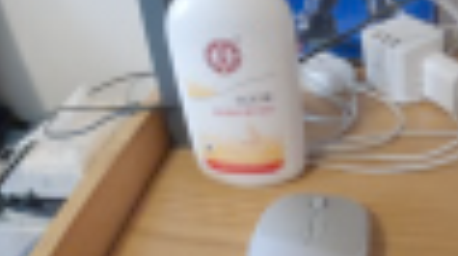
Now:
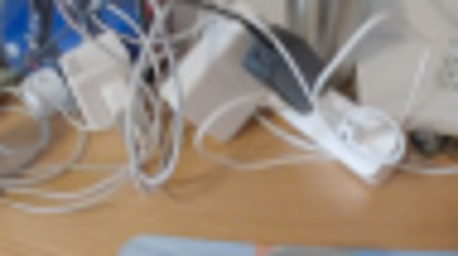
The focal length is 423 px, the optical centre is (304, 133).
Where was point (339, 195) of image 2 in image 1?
out of view
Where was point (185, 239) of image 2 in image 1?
out of view
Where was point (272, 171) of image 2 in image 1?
out of view
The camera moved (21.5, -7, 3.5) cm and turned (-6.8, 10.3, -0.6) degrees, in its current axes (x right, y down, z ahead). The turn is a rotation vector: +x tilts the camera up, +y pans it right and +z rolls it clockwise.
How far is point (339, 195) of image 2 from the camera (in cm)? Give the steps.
In image 1: out of view, so can't triangulate
Depth by eye: about 32.0 cm
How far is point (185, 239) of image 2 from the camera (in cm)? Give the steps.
In image 1: out of view, so can't triangulate
Depth by eye: about 28.0 cm
